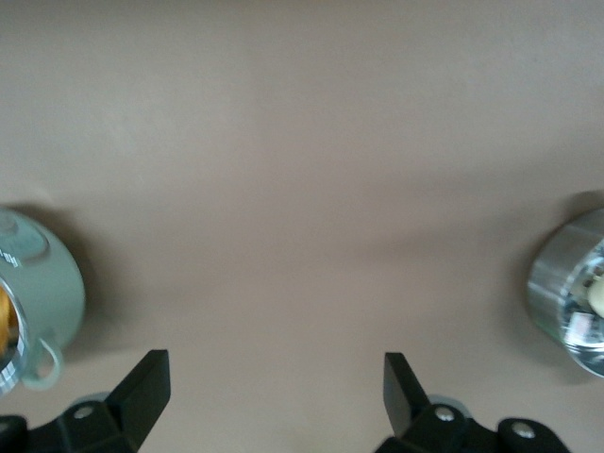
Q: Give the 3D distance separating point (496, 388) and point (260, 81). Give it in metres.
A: 0.610 metres
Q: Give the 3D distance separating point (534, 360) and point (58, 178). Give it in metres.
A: 0.788 metres
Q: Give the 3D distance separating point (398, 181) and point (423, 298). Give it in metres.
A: 0.188 metres
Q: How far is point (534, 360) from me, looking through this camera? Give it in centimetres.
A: 59.0 centimetres
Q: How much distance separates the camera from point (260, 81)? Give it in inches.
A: 19.4 inches
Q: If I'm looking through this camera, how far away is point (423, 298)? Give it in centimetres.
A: 56.5 centimetres
